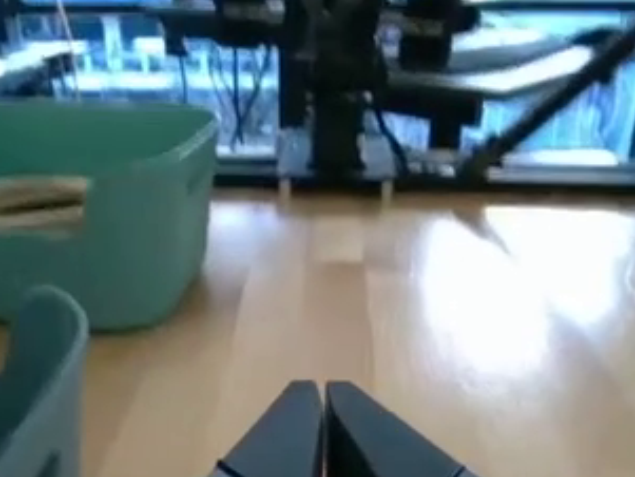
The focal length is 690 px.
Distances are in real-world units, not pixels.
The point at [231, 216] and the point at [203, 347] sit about 25.1 cm from each other.
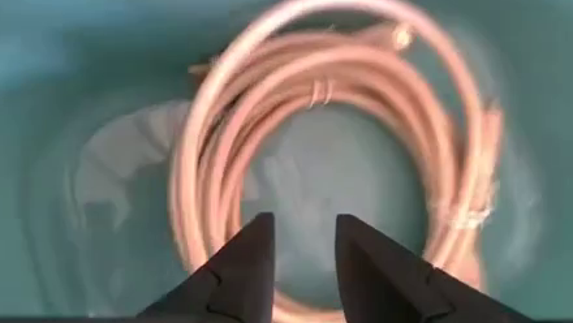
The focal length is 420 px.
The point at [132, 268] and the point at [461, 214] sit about 15.0 cm from each other.
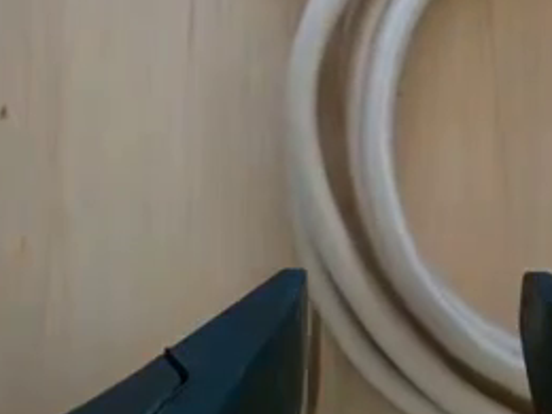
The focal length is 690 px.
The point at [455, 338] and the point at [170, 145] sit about 7.1 cm from each other.
